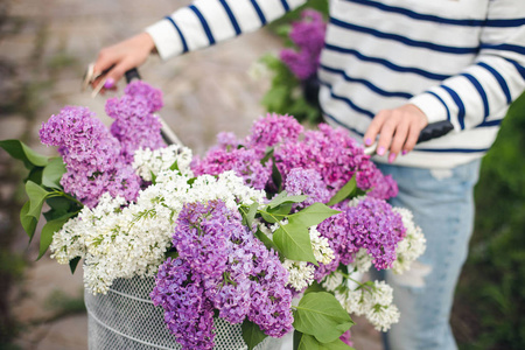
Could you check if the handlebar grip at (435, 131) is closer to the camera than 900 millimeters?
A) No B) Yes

A)

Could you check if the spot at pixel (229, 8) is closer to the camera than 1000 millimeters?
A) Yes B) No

B)

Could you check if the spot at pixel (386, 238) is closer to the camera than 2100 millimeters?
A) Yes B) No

A)

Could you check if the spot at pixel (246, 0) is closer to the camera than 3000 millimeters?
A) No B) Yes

B)

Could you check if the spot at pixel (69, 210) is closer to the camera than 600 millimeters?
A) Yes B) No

B)

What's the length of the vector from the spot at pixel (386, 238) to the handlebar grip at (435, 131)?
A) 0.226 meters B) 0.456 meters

A)

